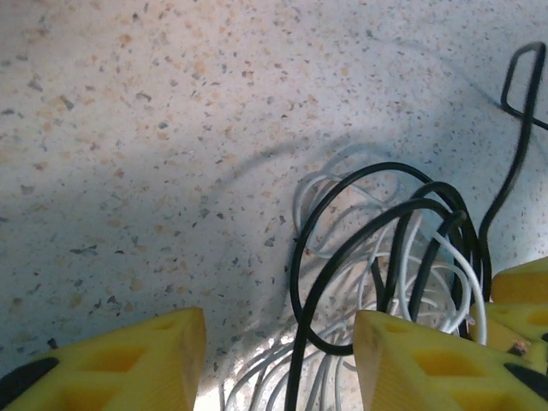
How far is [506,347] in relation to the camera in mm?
112

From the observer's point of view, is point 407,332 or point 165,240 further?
point 165,240

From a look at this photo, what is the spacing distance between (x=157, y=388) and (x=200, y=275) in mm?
50

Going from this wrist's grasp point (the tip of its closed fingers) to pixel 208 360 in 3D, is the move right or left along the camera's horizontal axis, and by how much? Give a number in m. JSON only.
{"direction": "left", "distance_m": 0.023}

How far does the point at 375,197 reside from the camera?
14.8 centimetres

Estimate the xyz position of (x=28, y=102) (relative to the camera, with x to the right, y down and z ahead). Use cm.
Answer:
(-6.9, -2.9, 9.3)

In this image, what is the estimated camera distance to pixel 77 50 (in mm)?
100

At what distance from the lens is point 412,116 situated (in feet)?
0.54

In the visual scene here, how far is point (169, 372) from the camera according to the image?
67 mm

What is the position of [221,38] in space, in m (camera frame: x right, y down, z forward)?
(-0.019, -0.061, 0.122)

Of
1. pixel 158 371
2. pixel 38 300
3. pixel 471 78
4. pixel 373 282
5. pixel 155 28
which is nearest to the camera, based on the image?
pixel 158 371

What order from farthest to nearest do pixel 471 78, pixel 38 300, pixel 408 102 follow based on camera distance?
pixel 471 78 → pixel 408 102 → pixel 38 300

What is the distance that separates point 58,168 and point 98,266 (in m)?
0.03

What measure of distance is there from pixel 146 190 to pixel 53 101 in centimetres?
3.6

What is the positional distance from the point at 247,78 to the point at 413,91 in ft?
0.30

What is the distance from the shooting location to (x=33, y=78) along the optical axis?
94 mm

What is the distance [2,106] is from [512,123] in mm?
253

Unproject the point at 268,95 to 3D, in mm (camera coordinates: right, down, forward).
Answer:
(-2, -42, 128)

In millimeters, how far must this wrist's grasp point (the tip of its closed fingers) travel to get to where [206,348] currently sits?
31

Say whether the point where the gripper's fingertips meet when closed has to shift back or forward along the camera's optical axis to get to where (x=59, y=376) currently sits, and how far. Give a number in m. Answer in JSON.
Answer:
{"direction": "back", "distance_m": 0.034}

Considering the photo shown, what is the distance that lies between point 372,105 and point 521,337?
0.347 feet

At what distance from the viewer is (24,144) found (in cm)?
9.1

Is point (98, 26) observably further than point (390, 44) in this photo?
No

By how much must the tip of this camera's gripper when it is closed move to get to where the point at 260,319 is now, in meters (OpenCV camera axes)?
(-0.006, 0.006, 0.025)

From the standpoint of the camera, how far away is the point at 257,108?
0.412 ft

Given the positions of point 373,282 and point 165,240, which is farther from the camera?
point 373,282

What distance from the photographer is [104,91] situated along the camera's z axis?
102mm
